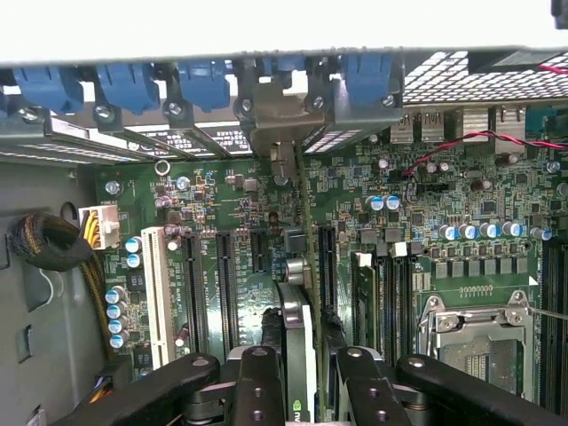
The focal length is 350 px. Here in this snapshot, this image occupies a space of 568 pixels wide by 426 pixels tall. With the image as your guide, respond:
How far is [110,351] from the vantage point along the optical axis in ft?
0.697

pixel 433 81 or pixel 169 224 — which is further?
pixel 169 224

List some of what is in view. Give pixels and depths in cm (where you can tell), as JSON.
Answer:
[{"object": "blue latches", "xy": [124, 84], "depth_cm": 8.5}, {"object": "processor socket", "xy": [476, 328], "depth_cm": 21.9}, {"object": "green motherboard", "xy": [222, 186], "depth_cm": 21.0}, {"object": "gpu", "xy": [298, 334]}]

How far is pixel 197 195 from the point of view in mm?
210

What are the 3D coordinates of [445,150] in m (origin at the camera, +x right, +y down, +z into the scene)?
(0.099, -0.041, 0.212)

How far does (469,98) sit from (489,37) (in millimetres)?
126

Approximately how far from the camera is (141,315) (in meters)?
0.214

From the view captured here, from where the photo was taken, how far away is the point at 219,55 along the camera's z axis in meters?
0.060

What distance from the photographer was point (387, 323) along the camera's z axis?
0.719 feet

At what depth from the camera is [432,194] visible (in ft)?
0.705

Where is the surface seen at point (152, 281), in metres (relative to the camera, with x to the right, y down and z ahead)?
(-0.076, 0.037, 0.202)

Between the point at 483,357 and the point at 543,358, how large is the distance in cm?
4.2

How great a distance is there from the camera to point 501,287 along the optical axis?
0.222 metres

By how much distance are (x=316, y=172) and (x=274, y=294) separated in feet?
0.260

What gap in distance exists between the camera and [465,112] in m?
0.182

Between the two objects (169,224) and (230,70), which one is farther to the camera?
(169,224)

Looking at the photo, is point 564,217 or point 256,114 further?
point 564,217

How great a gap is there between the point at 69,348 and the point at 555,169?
30.2 cm
